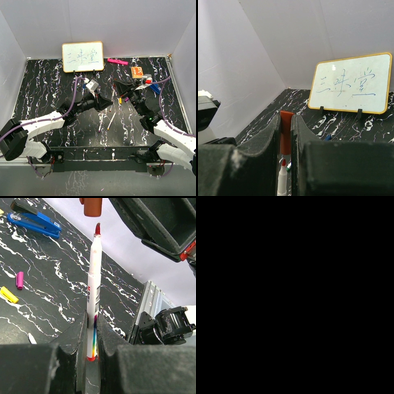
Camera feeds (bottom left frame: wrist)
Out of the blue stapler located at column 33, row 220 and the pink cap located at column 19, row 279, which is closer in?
The pink cap
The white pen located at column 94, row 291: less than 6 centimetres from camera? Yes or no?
No
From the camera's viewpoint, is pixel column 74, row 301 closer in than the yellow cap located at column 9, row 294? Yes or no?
No
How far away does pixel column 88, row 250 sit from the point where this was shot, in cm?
57.6 centimetres
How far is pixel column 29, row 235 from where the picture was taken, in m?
0.455 metres
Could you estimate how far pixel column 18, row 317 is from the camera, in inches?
12.6 inches
